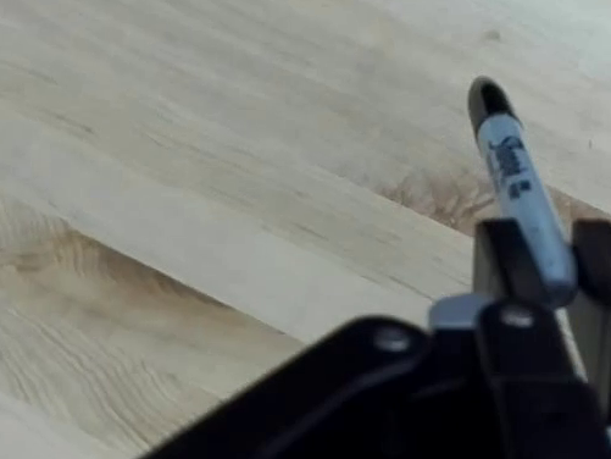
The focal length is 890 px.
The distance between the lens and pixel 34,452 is 0.460 m.
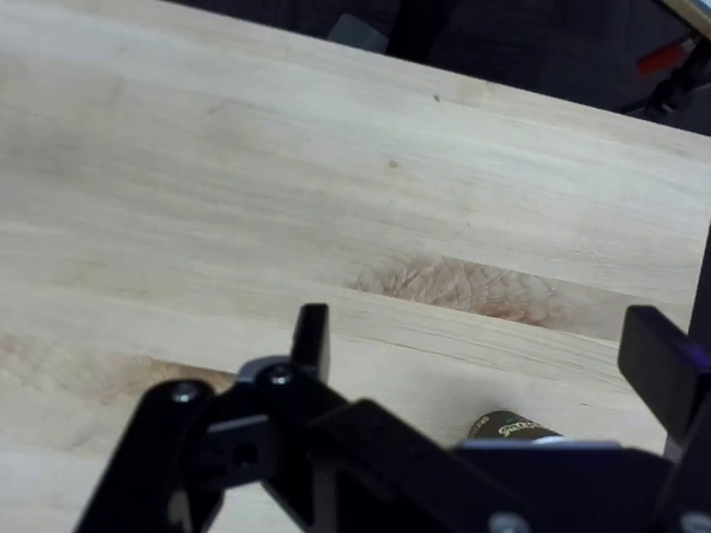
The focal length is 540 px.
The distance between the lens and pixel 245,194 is 0.440 m.
